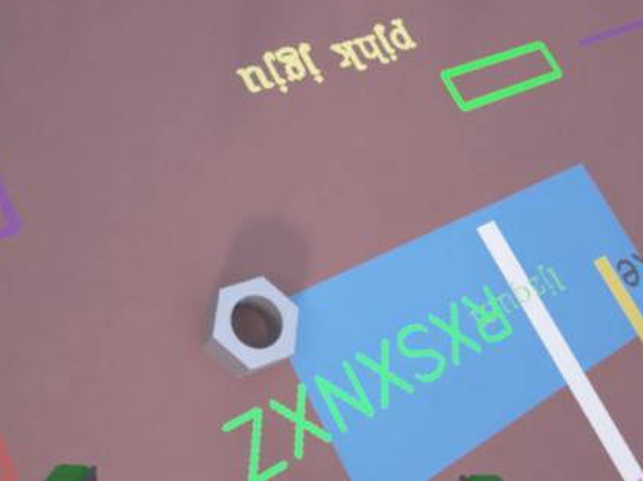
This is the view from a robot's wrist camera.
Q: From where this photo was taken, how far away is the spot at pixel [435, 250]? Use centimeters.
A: 27.2 centimeters.
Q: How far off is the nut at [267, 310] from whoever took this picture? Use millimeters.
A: 227 millimeters or so.
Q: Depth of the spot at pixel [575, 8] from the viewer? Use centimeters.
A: 36.3 centimeters, roughly.
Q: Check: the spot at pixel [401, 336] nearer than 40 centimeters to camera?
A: Yep.
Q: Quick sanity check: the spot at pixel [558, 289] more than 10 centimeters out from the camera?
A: Yep.
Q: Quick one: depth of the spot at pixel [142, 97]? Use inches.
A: That's 9.6 inches.
